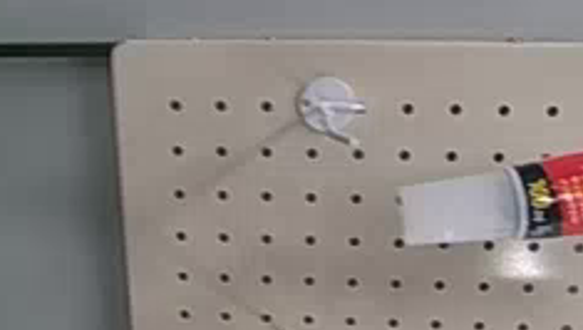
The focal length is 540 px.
- In this picture, how far from the camera is the spot at (413, 85)? Report lengths in centimetres. Reply in plain English.
- 33.3 cm from the camera.
- how far between the spot at (31, 279) and the spot at (179, 279)
Report lengths in centimetres. Reply in plain English.
- Straight line: 13.1 cm.
- the spot at (31, 279) further than 30 cm from cam
- Yes.
- Give me the depth of the spot at (308, 328). Report lengths in centimetres. Reply in plain English.
- The depth is 36.8 cm.
